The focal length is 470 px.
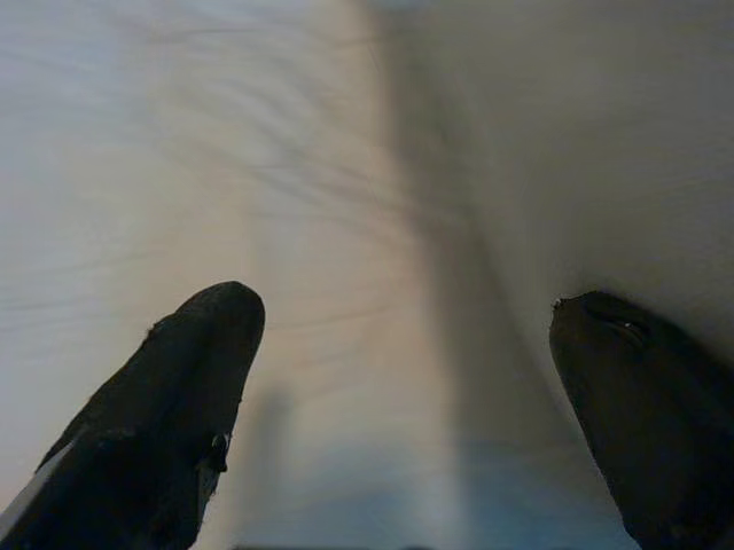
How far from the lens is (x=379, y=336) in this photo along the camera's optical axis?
21.7 cm

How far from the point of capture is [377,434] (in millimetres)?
196

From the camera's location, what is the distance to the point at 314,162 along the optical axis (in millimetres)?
271

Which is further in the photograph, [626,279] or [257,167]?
[257,167]

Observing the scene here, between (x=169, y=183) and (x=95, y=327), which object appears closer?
(x=95, y=327)

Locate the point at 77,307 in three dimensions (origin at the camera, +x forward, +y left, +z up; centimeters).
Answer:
(21.6, 13.7, -1.4)

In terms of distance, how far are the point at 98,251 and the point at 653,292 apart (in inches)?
9.44

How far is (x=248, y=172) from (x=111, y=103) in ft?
0.353

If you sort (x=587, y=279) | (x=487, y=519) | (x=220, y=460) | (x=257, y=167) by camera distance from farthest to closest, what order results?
(x=257, y=167), (x=487, y=519), (x=587, y=279), (x=220, y=460)

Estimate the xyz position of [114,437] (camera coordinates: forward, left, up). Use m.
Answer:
(0.059, 0.033, -0.020)

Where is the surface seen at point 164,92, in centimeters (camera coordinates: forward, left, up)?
(29.7, 13.3, 11.9)

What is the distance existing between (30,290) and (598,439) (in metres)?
0.244

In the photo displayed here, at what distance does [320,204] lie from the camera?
10.06 inches

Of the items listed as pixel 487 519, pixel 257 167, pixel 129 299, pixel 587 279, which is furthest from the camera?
pixel 257 167

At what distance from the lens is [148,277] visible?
226 millimetres

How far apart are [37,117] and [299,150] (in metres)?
0.162

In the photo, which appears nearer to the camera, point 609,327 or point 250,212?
point 609,327

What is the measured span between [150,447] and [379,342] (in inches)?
6.26

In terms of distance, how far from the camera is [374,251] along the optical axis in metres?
0.241

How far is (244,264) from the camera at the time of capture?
233 mm

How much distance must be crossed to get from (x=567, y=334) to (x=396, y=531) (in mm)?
127

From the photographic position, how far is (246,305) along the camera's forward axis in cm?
9.4

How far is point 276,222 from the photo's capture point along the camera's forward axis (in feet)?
0.812
